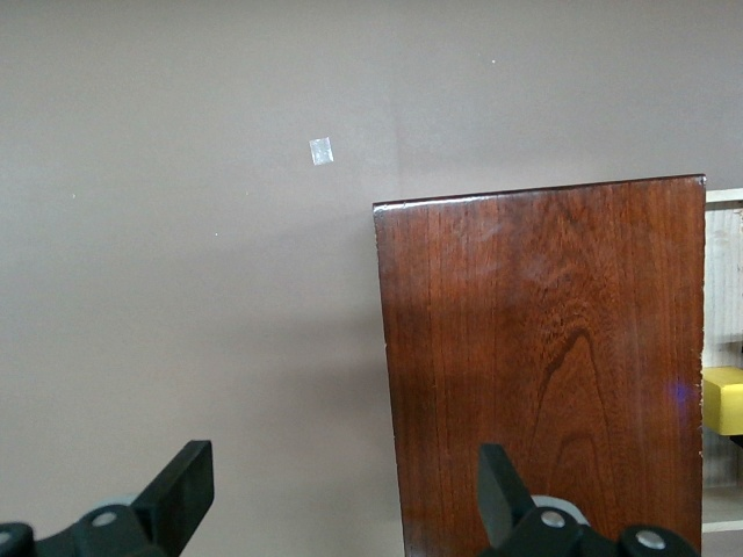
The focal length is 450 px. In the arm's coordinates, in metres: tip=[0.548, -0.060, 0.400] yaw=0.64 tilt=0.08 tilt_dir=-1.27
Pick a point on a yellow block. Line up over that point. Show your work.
Yellow block: pixel (723, 382)
Where the gripper would land: (375, 278)
Error right in the image ≈ 0.333 m
Error up in the image ≈ -0.082 m
Image right, in the arm's axes = (cos(yaw), sin(yaw)) = (cos(0.64), sin(0.64)) = (0.802, 0.597)
Image up, in the arm's axes = (-sin(yaw), cos(yaw)) = (-0.597, 0.802)
Move = error right × image right + error up × image up = 0.333 × (0.802, 0.597) + (-0.082) × (-0.597, 0.802) = (0.316, 0.133) m
Target = tip + move = (0.548, -0.060) + (0.316, 0.133) = (0.864, 0.073) m
Distance to move = √(0.316² + 0.133²) = 0.343 m
Already lined up (within 0.02 m)? 0.343 ≥ 0.02, so no
